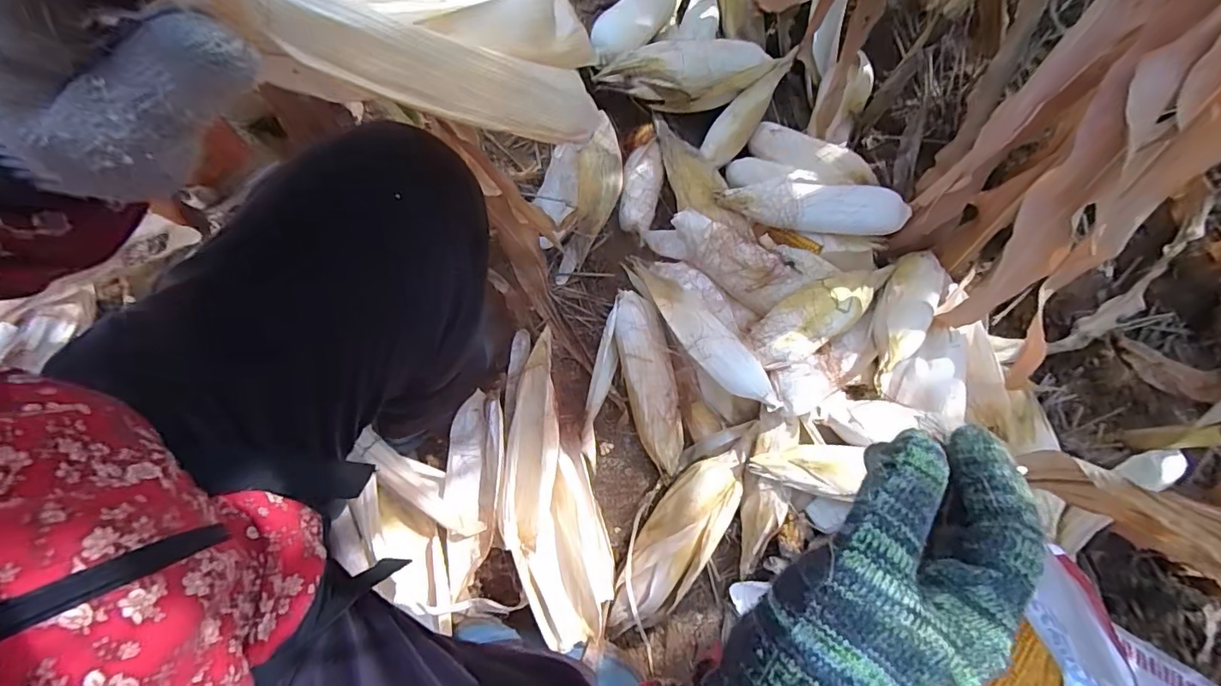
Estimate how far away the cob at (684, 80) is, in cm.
80.8
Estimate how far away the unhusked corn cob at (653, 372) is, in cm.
71.3
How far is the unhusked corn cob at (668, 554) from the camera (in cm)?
66.6
